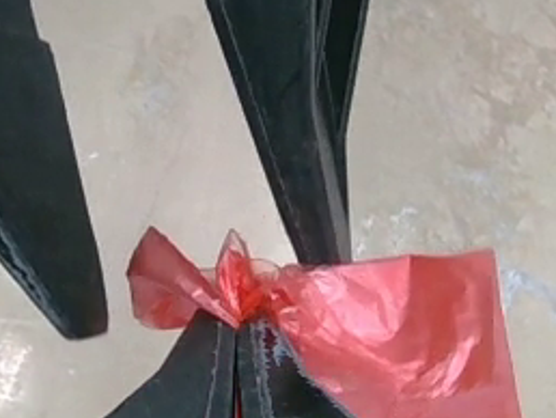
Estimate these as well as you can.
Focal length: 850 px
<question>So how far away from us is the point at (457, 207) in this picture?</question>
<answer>approx. 56.7 cm</answer>
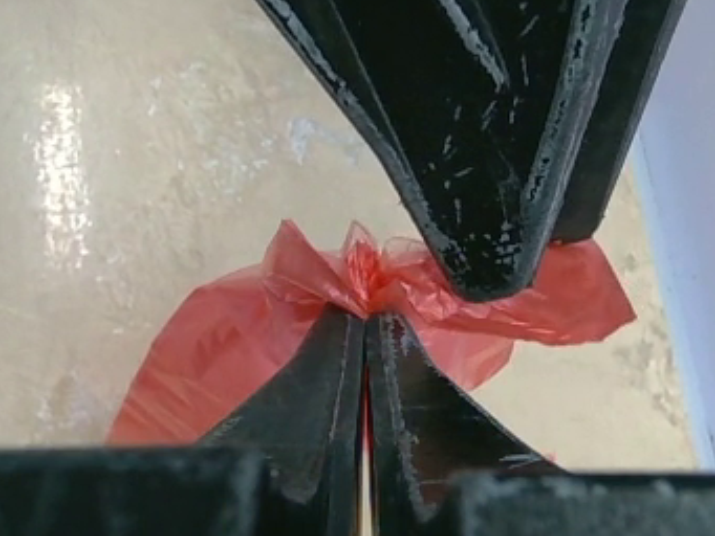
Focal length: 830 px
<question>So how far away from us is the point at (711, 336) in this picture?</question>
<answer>approx. 63.9 cm</answer>
